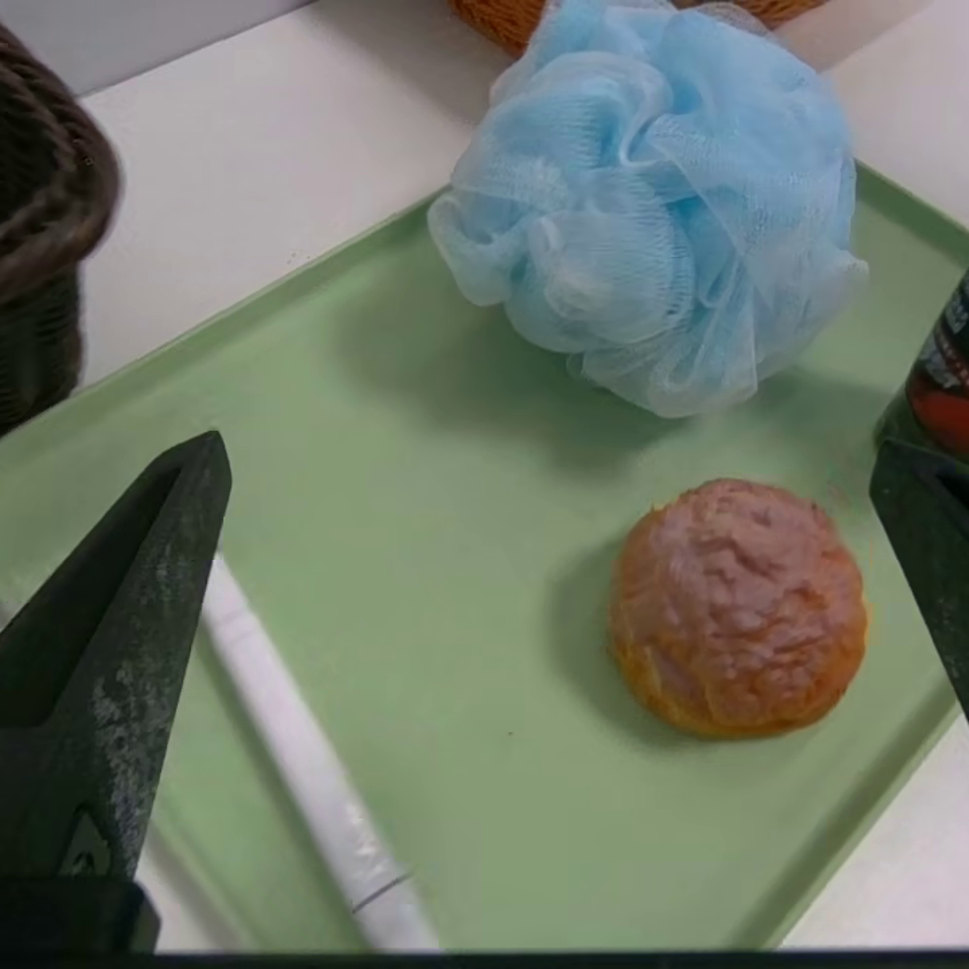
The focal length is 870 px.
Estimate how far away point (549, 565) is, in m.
0.286
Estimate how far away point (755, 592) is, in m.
0.221
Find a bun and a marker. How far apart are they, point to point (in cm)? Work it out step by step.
Bun: pixel (739, 608), depth ≈ 22.0 cm
Marker: pixel (314, 754), depth ≈ 23.7 cm
Gap across the image ≈ 11.9 cm
Depth gap = 23.7 − 22.0 = 1.7 cm
Straight-line distance = √(gap across the image² + depth gap²) = √(11.9² + 1.7²) = 12.0 cm
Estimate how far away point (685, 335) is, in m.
0.257
